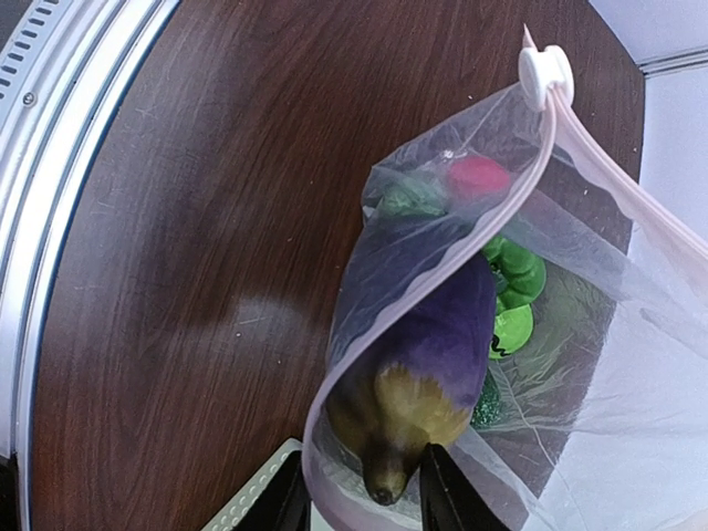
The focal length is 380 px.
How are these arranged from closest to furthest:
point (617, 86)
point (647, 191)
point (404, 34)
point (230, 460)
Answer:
point (230, 460)
point (404, 34)
point (617, 86)
point (647, 191)

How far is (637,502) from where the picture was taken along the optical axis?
0.38m

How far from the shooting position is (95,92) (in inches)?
8.46

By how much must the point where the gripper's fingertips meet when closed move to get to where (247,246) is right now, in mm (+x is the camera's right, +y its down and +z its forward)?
(-88, -68, 187)

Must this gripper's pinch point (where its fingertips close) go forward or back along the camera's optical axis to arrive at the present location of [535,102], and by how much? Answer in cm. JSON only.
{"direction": "back", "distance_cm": 1.9}

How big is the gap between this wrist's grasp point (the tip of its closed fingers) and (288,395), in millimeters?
228

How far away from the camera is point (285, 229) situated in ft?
0.95

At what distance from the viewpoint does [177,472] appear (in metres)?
0.27

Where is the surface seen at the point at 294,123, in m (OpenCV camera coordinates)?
(-0.052, -0.112, 0.285)

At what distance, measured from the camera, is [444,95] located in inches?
13.44

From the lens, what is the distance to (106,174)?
0.749ft

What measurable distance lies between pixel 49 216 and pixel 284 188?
0.19m

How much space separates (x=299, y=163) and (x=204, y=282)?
0.392 feet

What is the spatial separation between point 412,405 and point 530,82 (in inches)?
3.33

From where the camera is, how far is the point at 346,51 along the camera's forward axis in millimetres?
296

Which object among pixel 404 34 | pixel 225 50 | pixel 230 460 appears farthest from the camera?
pixel 404 34

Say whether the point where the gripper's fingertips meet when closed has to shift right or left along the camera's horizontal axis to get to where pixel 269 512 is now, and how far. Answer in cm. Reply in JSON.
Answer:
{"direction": "left", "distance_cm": 1.9}

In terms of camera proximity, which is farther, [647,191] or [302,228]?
[647,191]

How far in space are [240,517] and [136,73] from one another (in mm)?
371

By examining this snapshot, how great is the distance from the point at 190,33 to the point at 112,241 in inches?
6.84

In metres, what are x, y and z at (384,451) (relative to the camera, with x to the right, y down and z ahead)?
(0.006, 0.048, 0.087)

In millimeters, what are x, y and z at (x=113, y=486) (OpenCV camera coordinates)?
(-218, 197, 241)

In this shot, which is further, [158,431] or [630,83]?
[630,83]

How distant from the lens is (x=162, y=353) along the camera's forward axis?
0.845ft

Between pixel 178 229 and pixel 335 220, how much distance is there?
126 millimetres

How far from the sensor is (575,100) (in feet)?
1.43

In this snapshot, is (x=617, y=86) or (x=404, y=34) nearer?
(x=404, y=34)
